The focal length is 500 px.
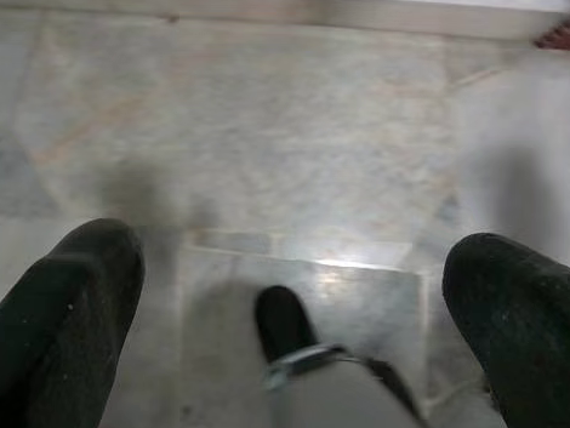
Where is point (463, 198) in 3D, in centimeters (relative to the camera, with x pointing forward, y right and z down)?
(68.3, 24.3, -2.2)

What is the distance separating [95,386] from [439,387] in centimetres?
65.5

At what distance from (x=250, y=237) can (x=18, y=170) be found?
0.330 meters

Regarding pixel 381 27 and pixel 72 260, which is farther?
pixel 381 27

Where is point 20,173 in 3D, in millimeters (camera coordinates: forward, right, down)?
(657, -362, -55)

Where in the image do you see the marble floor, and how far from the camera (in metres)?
[269, 133], 0.678 metres

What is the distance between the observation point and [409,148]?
2.248 ft

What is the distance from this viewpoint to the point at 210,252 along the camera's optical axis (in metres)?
0.661

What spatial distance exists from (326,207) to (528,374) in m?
0.599

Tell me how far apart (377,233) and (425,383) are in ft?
0.671

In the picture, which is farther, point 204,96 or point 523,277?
point 204,96

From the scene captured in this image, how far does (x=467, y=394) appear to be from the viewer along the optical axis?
0.657 meters

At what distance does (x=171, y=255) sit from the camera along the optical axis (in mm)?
657

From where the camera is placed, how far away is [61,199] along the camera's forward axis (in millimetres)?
655

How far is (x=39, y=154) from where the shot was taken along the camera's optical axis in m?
0.661

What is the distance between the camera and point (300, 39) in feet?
2.261

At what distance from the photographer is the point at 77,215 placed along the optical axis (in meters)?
0.654
